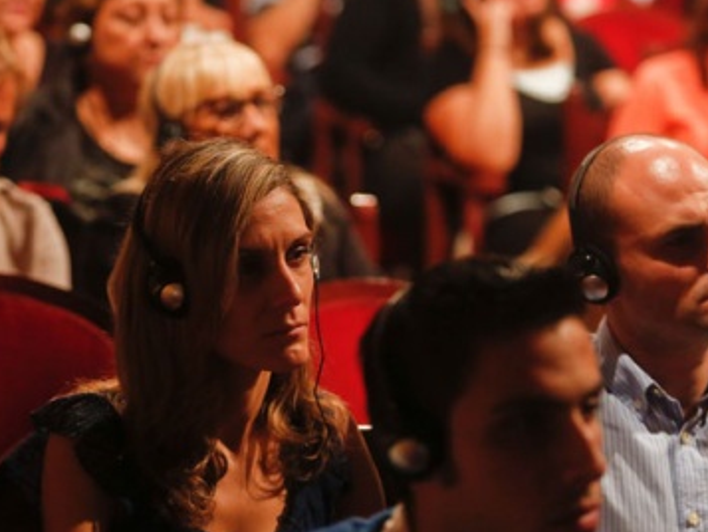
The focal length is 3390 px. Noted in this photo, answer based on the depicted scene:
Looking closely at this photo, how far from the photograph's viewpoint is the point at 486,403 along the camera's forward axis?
3.03 m

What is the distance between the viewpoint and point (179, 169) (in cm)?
410

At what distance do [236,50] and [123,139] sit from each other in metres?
0.89

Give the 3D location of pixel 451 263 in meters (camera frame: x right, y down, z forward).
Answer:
(0.09, 0.00, 3.18)

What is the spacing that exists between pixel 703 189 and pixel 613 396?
12.7 inches

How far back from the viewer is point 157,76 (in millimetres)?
6507

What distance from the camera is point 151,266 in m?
4.09

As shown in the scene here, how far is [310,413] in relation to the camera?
4226 millimetres

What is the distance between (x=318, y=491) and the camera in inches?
163

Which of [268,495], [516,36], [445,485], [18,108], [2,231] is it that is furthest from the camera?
[516,36]

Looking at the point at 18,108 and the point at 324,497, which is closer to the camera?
the point at 324,497

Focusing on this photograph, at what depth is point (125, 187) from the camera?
6.27 m

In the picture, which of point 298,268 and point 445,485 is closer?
point 445,485

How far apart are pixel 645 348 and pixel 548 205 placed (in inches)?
163

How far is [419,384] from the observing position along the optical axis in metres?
3.10

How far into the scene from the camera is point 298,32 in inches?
400

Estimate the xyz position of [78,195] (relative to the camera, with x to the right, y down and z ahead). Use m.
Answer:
(-0.52, -0.13, 6.43)

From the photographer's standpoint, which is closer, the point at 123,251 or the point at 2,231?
the point at 123,251

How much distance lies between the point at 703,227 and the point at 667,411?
0.26m

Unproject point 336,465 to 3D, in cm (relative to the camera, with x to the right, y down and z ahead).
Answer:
(-2, 25, 420)

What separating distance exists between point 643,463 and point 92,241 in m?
2.35

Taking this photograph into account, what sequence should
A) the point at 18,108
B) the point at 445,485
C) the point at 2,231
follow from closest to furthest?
the point at 445,485 < the point at 2,231 < the point at 18,108

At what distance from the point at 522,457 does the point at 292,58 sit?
7.04 m
